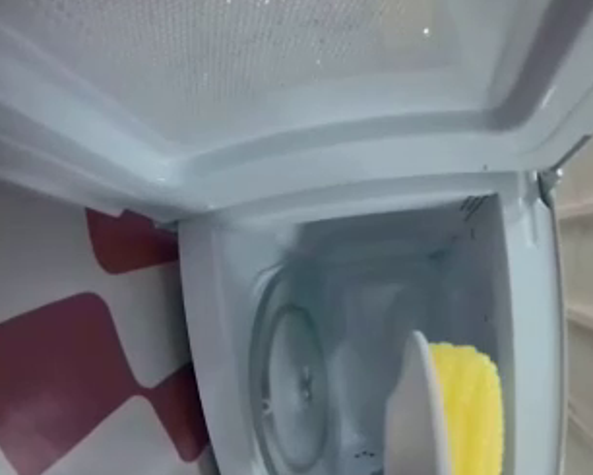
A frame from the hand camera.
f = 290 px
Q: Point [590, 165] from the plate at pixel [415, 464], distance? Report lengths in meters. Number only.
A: 3.957
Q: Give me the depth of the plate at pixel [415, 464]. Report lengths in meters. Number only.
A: 0.067
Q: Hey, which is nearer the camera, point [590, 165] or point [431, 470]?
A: point [431, 470]
